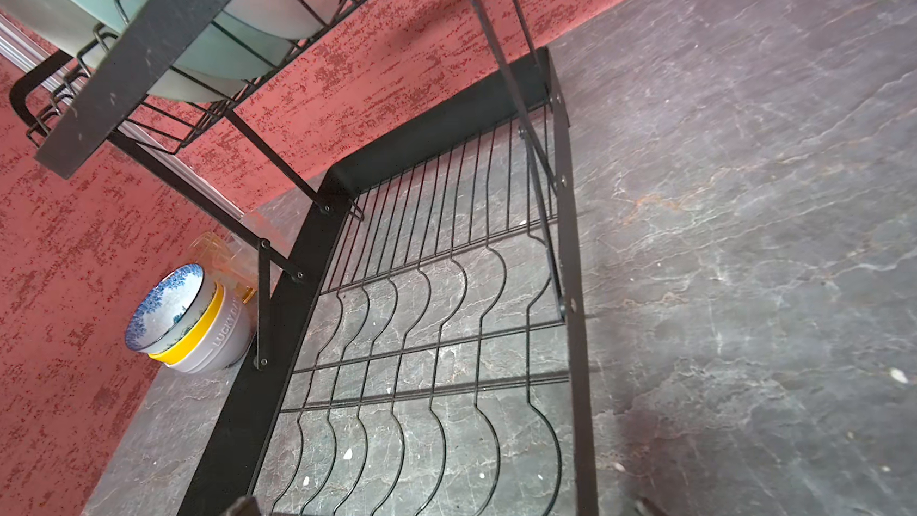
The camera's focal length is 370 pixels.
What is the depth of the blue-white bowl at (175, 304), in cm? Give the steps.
Physical size ~ 11.8 cm
Edge pixels: (131, 349), (206, 274)
Size in pixels = sqrt((206 - 131)**2 + (349 - 274)**2) = 106 px
Depth = focal length * physical size / size in pixels = 370 * 11.8 / 106 = 41.2 cm
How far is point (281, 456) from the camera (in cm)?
34.8
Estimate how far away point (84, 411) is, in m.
0.589
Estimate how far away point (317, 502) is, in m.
0.297
